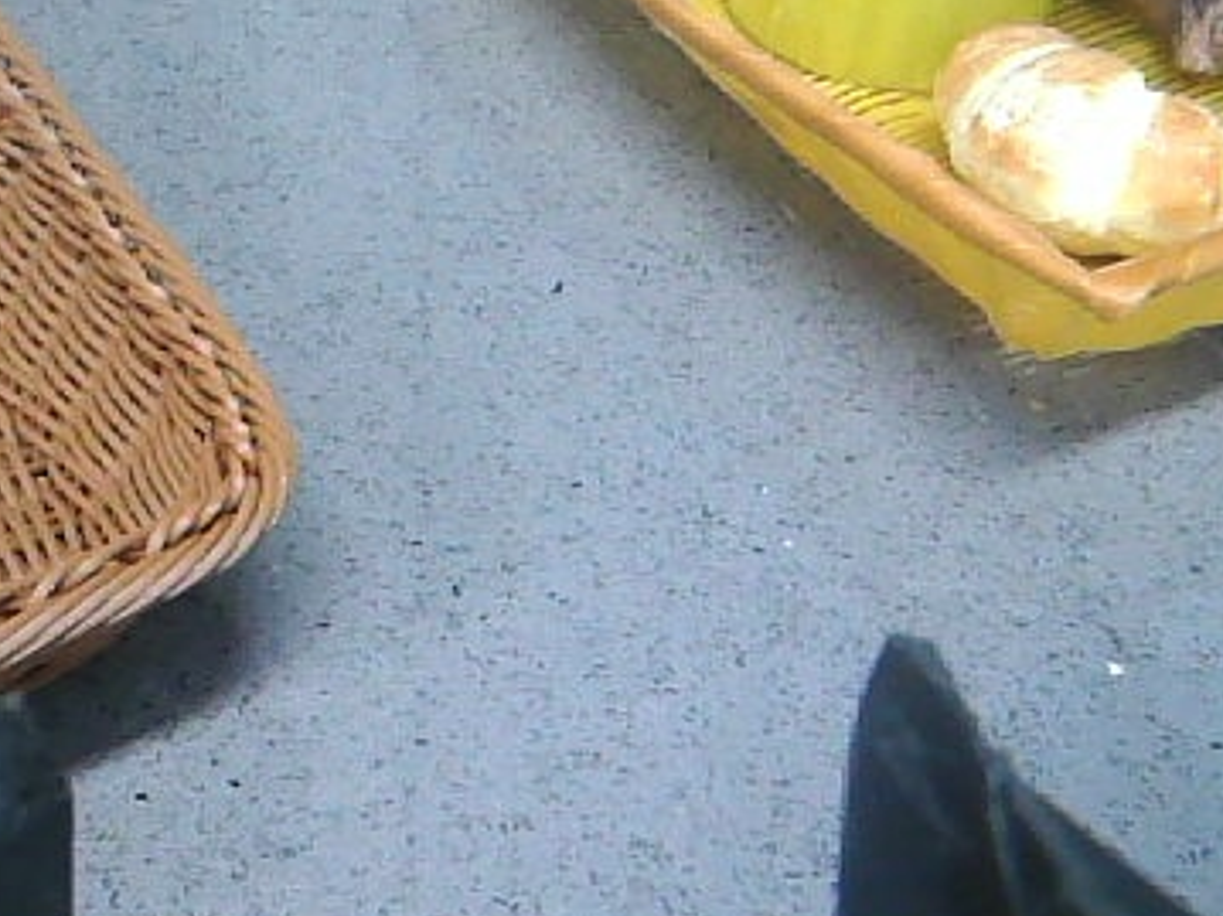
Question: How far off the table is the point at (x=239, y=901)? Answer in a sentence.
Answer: Its height is 0.0 centimetres.

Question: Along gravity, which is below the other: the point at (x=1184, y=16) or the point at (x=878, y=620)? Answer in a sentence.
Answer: It's the point at (x=878, y=620).

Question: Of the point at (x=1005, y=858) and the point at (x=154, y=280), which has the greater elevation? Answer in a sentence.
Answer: It's the point at (x=1005, y=858).

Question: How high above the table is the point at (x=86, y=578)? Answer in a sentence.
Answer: Its height is 6.3 centimetres.

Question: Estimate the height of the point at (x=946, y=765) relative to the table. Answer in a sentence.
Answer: It's 22.5 centimetres up.

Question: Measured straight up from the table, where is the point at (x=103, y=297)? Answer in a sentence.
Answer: It's 5.4 centimetres up.

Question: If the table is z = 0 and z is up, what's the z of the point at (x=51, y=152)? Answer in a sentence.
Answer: It's 6.7 centimetres up.

